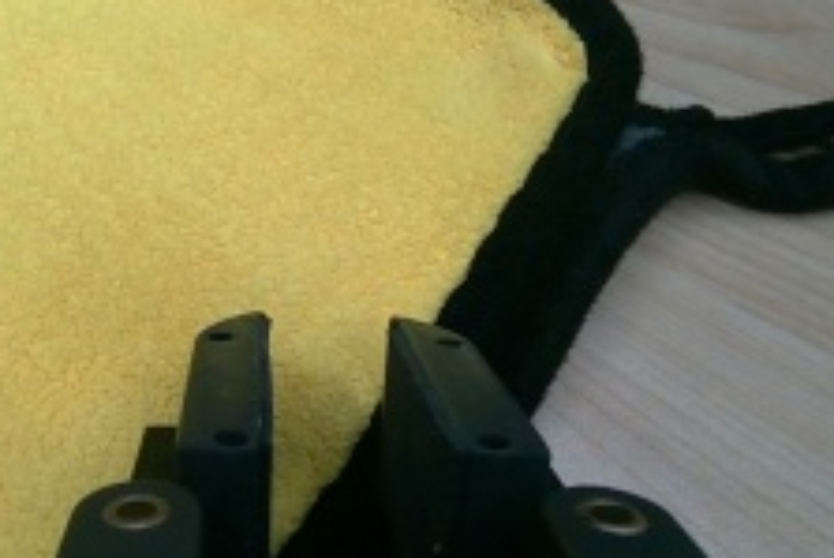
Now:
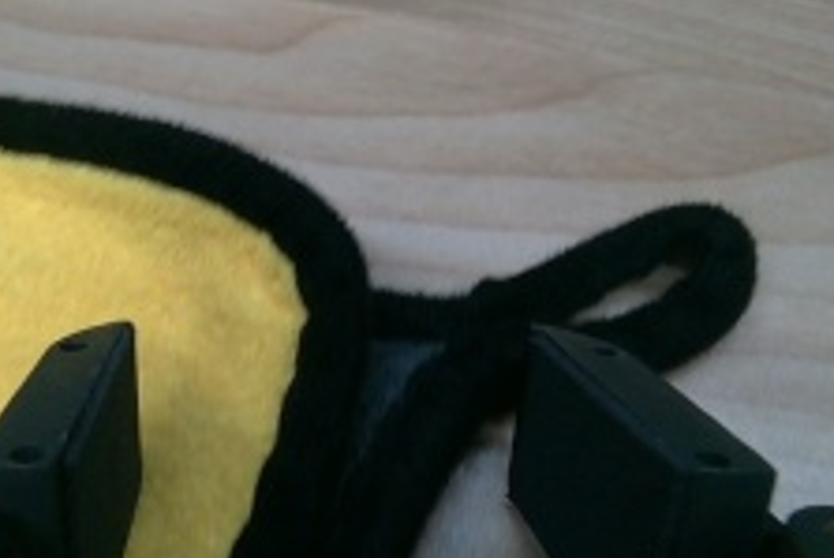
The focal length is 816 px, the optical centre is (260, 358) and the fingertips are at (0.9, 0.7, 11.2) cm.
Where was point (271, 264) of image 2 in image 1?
[565, 39]
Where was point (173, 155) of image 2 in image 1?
out of view
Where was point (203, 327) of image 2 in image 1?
[494, 68]
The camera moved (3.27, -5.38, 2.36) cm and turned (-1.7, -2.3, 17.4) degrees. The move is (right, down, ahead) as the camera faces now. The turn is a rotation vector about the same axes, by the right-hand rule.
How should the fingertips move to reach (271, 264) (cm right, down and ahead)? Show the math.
Same point in image 1: (565, 39)
Lens distortion: small
With the camera's turn undone = (565, 39) rotated by (1.7, 2.3, -17.4) degrees = (490, -78)
Shift in y = -78 − 264 = -342 px
Pixels from centre = -78 − 358 = -436 px
Depth = (focal length × move down − pixels from centre × move ahead) / shift = (816 × (-5.38) − (-436) × 2.36) / (-342) = (-4390.08 − (-1028.96)) / (-342) = -3361.12 / (-342) = 9.8 cm
Right of the camera = (x − centre x) × depth / focal length = (271 − 260) × 9.8 / 816 = 0.1 cm
Down from the camera = (y − centre y) × depth / focal length = (264 − 358) × 9.8 / 816 = -1.1 cm
From the fingertips = (right, down, depth) − fingertips = (0.1, -1.1, 9.8) − (0.9, 0.7, 11.2) = (-0.8, -1.8, -1.4) cm
Between the fingers? no
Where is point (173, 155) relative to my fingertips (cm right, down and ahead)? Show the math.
Same point in image 1: out of view, so can't triangulate
Depth ≈ 11.8 cm
Right of the camera = (x − centre x) × depth / focal length = (173 − 260) × 11.8 / 816 = -1.3 cm
Down from the camera = (y − centre y) × depth / focal length = (155 − 358) × 11.8 / 816 = -2.9 cm
From the fingertips = (right, down, depth) − fingertips = (-1.3, -2.9, 11.8) − (0.9, 0.7, 11.2) = (-2.2, -3.6, 0.6) cm
Between the fingers? no
